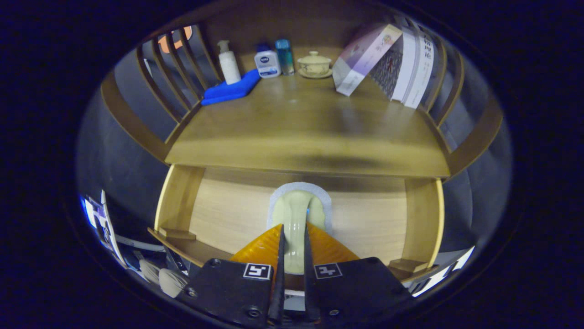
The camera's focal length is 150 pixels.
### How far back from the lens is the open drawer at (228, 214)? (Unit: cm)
26.6 centimeters from the camera.

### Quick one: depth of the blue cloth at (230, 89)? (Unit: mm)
It's about 273 millimeters away.

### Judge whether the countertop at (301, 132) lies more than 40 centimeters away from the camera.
Nope

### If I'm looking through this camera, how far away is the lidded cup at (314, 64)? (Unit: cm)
About 24.9 centimeters from the camera.

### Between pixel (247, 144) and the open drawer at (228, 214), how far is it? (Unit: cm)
They're about 17.7 centimeters apart.

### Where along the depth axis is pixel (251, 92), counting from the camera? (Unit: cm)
Roughly 29.3 centimeters.

